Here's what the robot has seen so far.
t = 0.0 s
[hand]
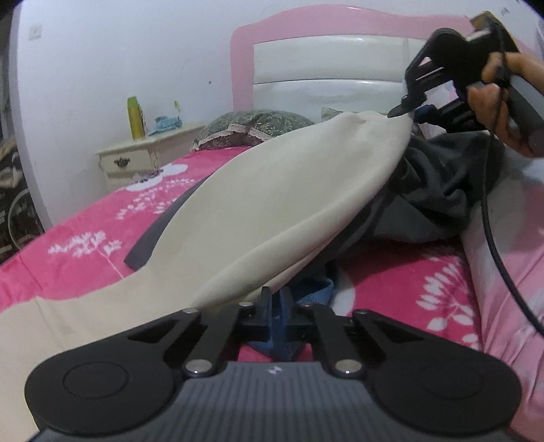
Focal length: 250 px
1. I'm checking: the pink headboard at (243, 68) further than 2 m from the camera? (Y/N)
N
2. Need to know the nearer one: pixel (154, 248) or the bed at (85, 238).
Pixel (154, 248)
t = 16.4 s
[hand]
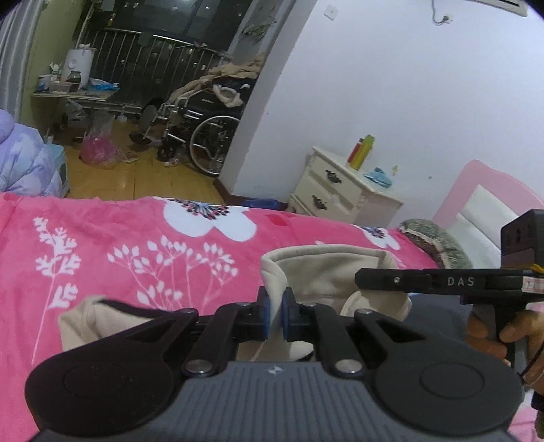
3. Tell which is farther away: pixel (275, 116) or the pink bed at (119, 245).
Pixel (275, 116)
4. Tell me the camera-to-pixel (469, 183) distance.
1.033 m
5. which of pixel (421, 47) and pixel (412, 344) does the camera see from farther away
Pixel (421, 47)
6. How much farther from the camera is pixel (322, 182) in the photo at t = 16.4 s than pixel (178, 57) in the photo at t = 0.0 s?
0.483 m
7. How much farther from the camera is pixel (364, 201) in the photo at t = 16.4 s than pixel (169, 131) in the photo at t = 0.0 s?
0.180 m
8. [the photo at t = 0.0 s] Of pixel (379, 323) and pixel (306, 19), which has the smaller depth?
Pixel (379, 323)
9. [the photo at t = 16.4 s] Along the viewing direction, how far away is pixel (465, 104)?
1.025 m
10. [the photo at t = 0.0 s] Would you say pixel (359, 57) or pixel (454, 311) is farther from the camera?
Pixel (359, 57)
